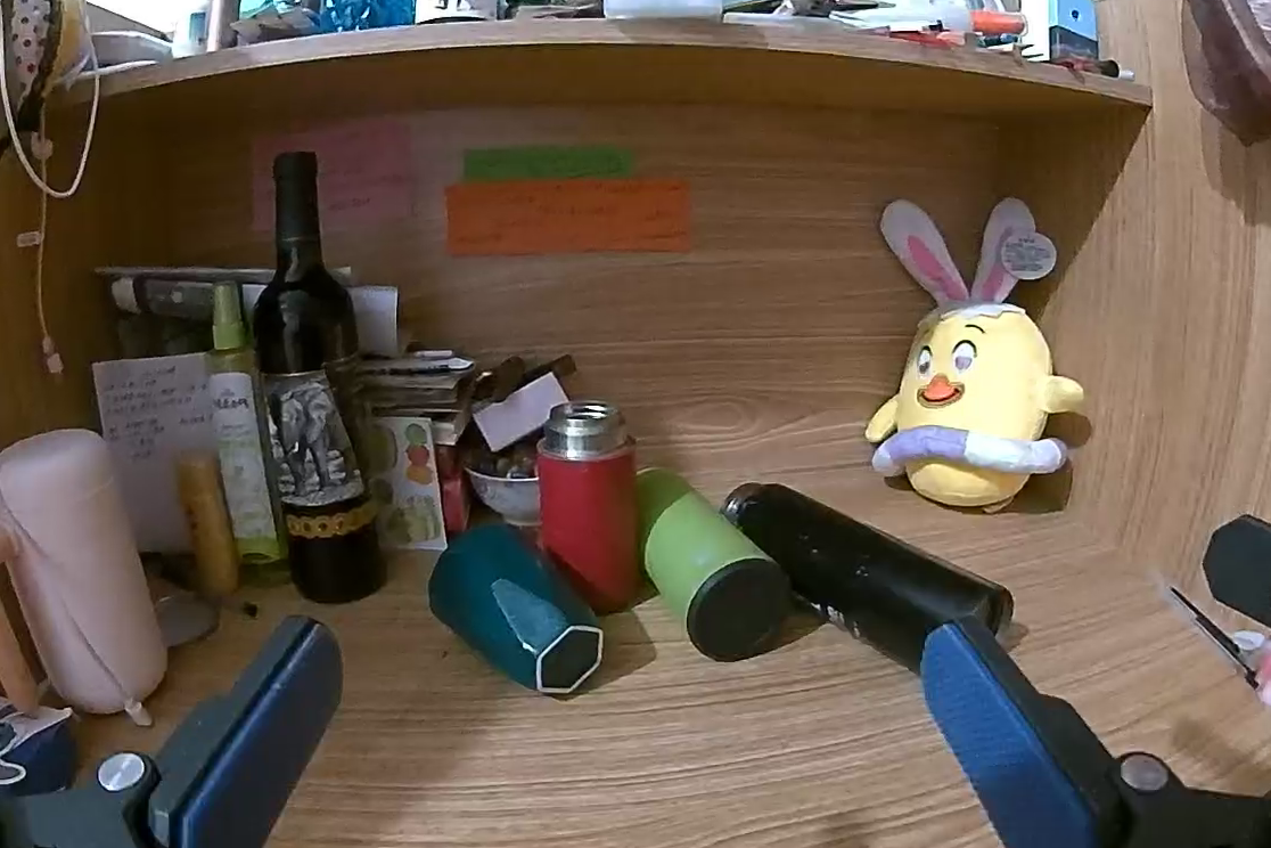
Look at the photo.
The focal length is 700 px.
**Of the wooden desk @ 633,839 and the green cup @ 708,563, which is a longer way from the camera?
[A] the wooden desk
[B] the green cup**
[B] the green cup

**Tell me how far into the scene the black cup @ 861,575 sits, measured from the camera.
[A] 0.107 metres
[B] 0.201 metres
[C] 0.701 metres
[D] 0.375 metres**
[D] 0.375 metres

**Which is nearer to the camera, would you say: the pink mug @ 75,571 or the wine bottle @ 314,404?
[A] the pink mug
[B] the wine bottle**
[A] the pink mug

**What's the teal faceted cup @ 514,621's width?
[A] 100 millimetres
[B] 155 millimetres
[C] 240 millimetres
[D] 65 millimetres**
[D] 65 millimetres

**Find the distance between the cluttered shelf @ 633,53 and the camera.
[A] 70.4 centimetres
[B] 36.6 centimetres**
[B] 36.6 centimetres

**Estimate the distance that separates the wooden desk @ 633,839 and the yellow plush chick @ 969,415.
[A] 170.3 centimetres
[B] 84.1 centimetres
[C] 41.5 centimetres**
[C] 41.5 centimetres

